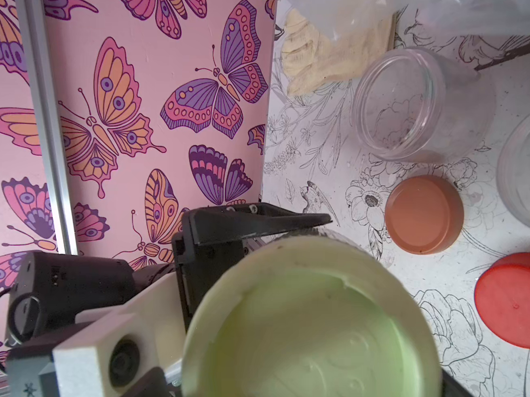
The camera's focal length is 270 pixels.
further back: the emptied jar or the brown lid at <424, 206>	the brown lid
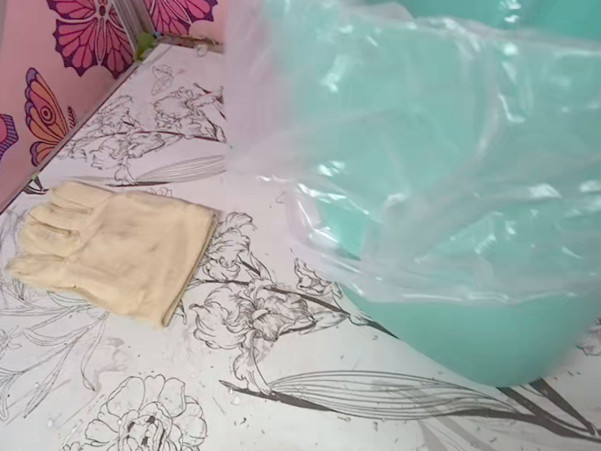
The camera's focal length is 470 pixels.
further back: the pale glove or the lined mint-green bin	the pale glove
